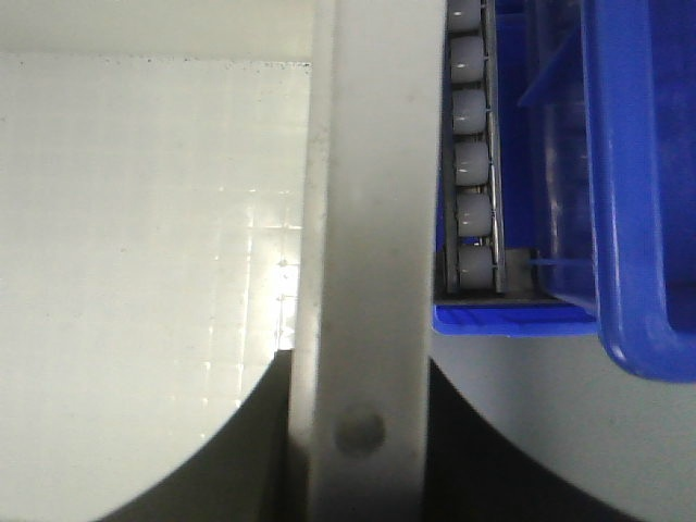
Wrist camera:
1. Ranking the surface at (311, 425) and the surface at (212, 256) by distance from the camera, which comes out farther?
The surface at (212, 256).
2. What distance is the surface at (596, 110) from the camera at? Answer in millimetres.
204 millimeters.
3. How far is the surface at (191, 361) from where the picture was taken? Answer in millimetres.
289 millimeters.
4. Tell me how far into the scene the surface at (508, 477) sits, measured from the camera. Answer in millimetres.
69 millimeters.
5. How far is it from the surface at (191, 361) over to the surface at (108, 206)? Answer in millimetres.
97 millimeters.
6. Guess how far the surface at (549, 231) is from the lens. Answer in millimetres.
335 millimeters.
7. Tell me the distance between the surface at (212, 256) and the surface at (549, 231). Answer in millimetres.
203 millimeters.
